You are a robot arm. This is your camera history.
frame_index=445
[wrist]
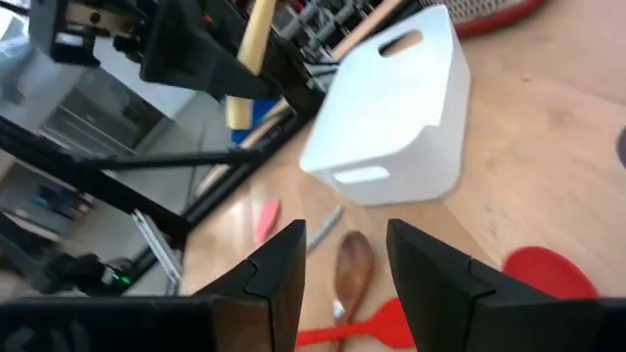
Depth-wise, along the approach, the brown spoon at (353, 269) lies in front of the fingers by 15.2 cm.
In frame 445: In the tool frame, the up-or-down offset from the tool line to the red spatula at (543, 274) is 6.7 cm down.
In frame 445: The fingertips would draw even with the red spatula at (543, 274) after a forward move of 6.4 cm.
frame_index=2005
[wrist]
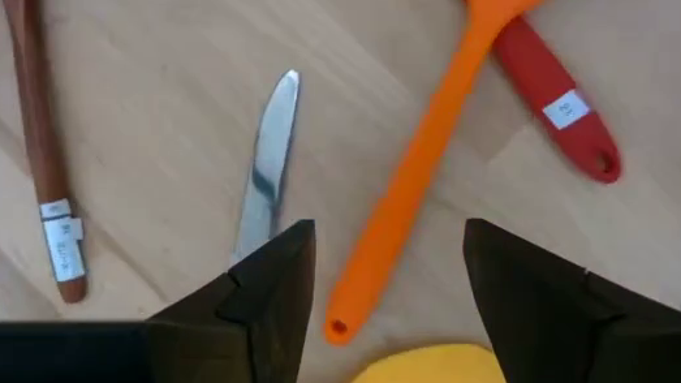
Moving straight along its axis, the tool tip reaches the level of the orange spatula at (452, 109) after 5.4 cm.
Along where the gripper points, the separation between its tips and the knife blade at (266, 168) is 7.1 cm.
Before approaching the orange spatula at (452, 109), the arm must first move 2.7 cm to the right and 2.1 cm up.
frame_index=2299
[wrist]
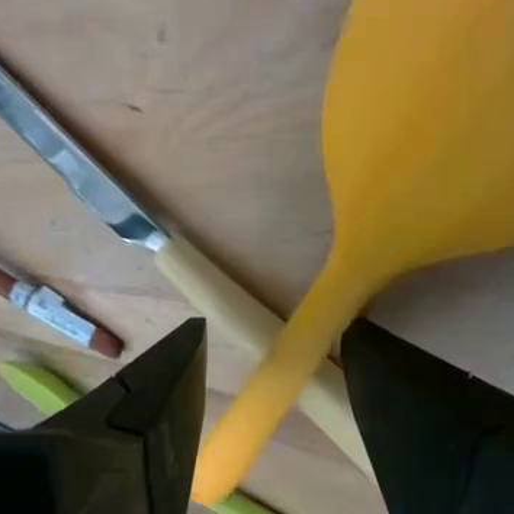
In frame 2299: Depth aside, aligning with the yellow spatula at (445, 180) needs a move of 2.0 cm to the right and 4.2 cm up.
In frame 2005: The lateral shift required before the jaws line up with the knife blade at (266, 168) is 4.5 cm to the left.
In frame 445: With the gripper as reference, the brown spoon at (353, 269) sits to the right.
